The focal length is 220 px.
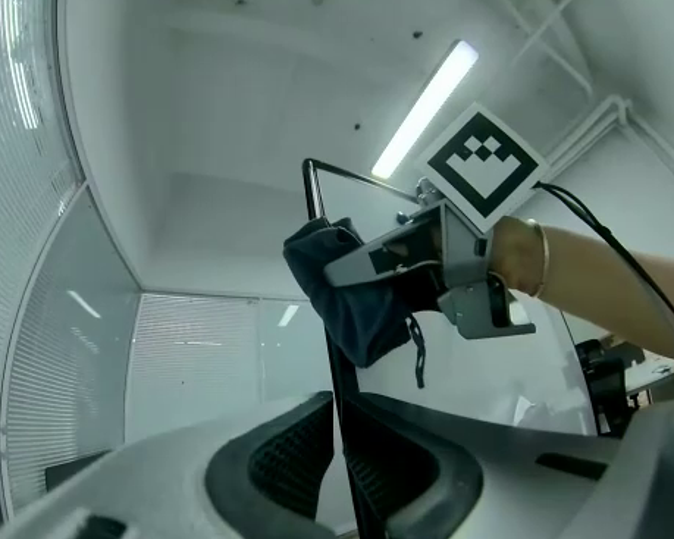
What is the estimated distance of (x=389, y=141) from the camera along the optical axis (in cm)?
154.9

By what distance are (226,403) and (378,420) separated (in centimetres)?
200.4

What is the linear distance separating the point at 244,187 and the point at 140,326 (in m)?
2.008

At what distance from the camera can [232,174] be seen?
2.368m

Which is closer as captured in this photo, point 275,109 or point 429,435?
point 429,435

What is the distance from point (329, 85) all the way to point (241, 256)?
6.251 ft

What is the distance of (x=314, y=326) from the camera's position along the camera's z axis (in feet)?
7.388

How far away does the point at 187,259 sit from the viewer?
1.998 metres

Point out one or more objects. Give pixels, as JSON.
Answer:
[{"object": "thin bangle", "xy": [542, 256]}]

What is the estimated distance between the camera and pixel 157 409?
1.261 metres

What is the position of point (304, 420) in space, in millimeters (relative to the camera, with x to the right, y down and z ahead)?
(-13, 60, 75)

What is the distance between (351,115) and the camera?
2.040 meters

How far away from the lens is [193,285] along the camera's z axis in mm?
1912

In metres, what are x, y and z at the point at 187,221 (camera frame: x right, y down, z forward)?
(-1.659, -0.565, 2.178)

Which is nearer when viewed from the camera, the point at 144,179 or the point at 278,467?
the point at 278,467

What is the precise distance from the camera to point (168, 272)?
1855mm

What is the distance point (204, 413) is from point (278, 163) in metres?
2.598

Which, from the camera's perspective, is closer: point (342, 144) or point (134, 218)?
point (134, 218)
